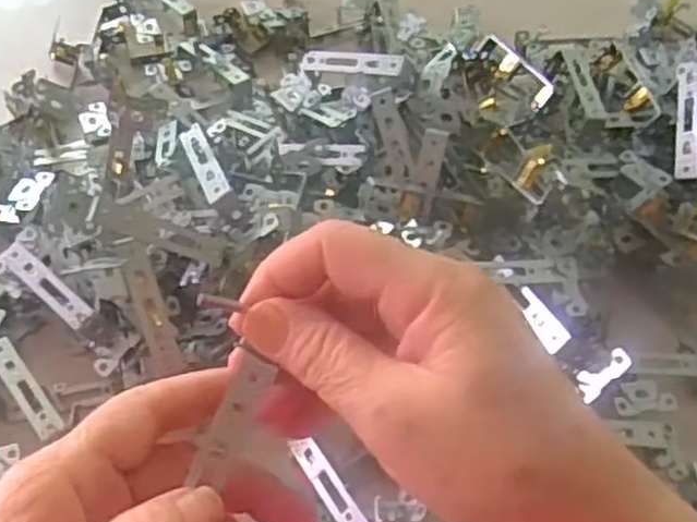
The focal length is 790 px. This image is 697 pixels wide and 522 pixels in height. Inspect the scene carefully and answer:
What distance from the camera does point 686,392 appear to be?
1.511ft

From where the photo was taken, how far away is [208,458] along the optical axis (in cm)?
27.2

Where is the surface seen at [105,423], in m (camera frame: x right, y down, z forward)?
(-0.082, 0.055, 0.262)

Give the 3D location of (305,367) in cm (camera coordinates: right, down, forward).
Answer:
(-1.4, 3.6, 26.3)

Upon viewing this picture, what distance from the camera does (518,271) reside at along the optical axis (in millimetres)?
432

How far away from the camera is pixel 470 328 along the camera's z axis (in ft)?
0.807

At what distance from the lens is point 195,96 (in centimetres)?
55.3

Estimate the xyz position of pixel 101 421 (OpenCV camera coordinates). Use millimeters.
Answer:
(-83, 54, 262)

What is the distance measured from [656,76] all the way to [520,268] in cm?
24.4

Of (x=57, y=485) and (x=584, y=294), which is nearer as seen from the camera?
(x=57, y=485)

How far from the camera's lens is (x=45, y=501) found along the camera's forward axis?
24.0 cm

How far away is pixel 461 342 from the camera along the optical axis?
24.5 cm

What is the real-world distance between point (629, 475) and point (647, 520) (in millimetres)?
13

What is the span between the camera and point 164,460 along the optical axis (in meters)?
0.281

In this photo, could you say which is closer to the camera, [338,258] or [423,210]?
[338,258]

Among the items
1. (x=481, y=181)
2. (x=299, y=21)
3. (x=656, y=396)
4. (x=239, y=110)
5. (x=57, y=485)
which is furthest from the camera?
(x=299, y=21)

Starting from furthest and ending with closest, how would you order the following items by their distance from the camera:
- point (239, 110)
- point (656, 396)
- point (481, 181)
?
point (239, 110), point (481, 181), point (656, 396)

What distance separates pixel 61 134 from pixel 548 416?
402 millimetres

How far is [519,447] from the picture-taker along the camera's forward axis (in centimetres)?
22.8

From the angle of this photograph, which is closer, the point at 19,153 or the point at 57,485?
the point at 57,485

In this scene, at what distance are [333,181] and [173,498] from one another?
0.242 meters

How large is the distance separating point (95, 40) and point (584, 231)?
38.4 centimetres

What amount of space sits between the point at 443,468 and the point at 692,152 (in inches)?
13.61
